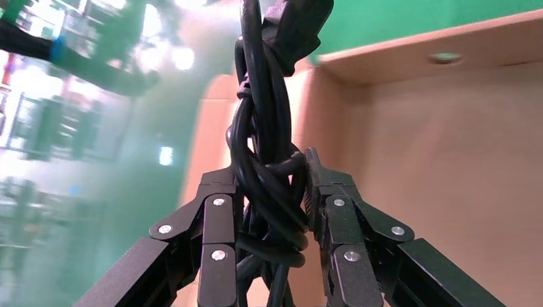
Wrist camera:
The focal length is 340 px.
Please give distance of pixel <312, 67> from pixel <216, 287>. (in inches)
11.6 inches
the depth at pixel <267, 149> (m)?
0.146 metres
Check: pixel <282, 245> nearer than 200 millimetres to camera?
yes
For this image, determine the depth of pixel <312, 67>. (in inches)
13.7 inches
